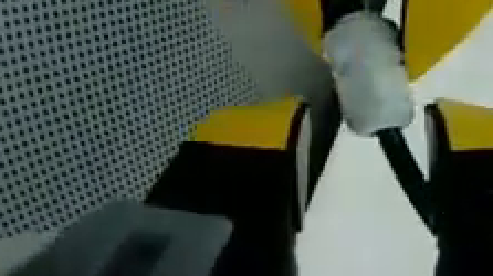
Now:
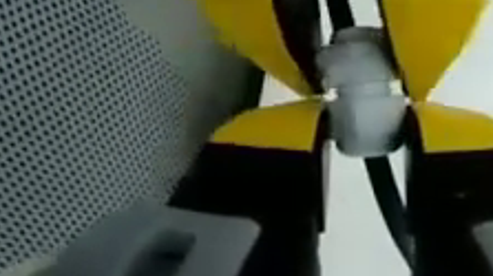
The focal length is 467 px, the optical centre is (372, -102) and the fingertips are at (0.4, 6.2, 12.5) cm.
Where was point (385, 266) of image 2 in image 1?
[411, 262]
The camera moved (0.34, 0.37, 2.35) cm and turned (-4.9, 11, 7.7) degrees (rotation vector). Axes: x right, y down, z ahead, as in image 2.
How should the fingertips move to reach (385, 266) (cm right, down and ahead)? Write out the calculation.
Match in image 1: (411, 262)
Lens distortion: too large to triangulate
Depth ≈ 17.0 cm
Right of the camera ≈ 0.6 cm
Down from the camera ≈ 17.4 cm
Offset = (right, down, depth) − fingertips = (0.6, 17.4, 17.0) − (0.4, 6.2, 12.5) = (0.2, 11.2, 4.5) cm
Between the fingers? no
